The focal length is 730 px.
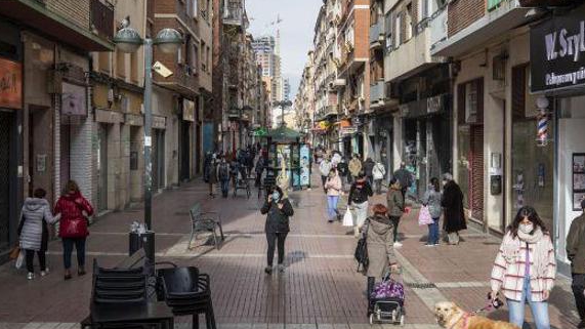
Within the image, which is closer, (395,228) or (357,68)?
(395,228)

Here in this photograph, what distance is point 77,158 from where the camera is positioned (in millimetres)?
19371

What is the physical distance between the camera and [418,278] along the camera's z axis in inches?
489

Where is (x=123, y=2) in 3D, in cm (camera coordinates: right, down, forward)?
(-552, -528, 2365)

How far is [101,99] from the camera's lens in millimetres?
21107

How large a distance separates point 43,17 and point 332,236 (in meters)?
8.32

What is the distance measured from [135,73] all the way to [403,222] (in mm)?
11128

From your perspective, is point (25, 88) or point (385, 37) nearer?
point (25, 88)

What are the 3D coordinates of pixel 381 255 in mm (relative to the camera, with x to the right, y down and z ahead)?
(1204, 1232, 9932)

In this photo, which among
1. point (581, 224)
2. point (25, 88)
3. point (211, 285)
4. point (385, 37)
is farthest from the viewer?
point (385, 37)

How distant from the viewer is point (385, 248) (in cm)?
997

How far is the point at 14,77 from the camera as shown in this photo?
1392cm

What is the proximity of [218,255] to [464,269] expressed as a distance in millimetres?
4743

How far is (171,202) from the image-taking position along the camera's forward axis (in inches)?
1052

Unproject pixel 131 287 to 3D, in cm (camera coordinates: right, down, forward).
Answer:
(-150, 114, 680)

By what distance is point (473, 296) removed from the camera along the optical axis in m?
11.0

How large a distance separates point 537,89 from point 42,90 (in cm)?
1018

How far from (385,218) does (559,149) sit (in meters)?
4.22

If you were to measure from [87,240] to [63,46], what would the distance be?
4.67 meters

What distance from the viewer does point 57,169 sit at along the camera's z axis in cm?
1738

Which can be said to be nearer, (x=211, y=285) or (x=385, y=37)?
(x=211, y=285)

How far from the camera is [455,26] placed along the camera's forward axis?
18.4m

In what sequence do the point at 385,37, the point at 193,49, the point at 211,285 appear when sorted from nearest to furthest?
the point at 211,285, the point at 385,37, the point at 193,49
